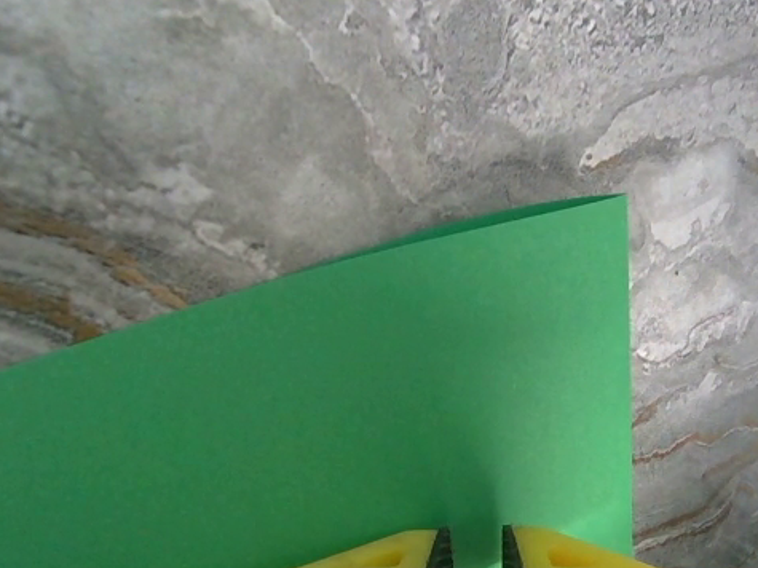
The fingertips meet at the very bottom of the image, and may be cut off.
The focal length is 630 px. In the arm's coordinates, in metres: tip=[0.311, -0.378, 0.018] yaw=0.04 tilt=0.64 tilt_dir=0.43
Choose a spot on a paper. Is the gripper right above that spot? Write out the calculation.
Paper: pixel (345, 404)
Going straight down, the gripper lands at: (460, 550)
Error right in the picture ≈ -0.018 m
Error up in the picture ≈ 0.027 m
Picture right, in the arm's axes = (cos(yaw), sin(yaw)) = (cos(0.04), sin(0.04)) = (0.999, 0.040)
Picture up, in the arm's axes = (-sin(yaw), cos(yaw)) = (-0.040, 0.999)
Move = error right · picture right + error up · picture up = -0.018 · (0.999, 0.040) + 0.027 · (-0.040, 0.999) = (-0.019, 0.026) m
New position = tip + move = (0.311, -0.378) + (-0.019, 0.026) = (0.292, -0.352) m
Distance to move = √((-0.019)² + 0.026²) = 0.032 m
Lined up (within 0.02 m)? 0.032 ≥ 0.02, so no
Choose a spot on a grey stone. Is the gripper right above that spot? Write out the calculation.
Grey stone: pixel (265, 69)
Going straight down, the gripper lands at: (460, 550)
Error right in the picture ≈ -0.026 m
Error up in the picture ≈ 0.066 m
Picture right, in the arm's axes = (cos(yaw), sin(yaw)) = (cos(0.04), sin(0.04)) = (0.999, 0.040)
Picture up, in the arm's axes = (-sin(yaw), cos(yaw)) = (-0.040, 0.999)
Move = error right · picture right + error up · picture up = -0.026 · (0.999, 0.040) + 0.066 · (-0.040, 0.999) = (-0.029, 0.065) m
New position = tip + move = (0.311, -0.378) + (-0.029, 0.065) = (0.282, -0.313) m
Distance to move = √((-0.029)² + 0.065²) = 0.071 m
Lined up (within 0.02 m)? 0.071 ≥ 0.02, so no
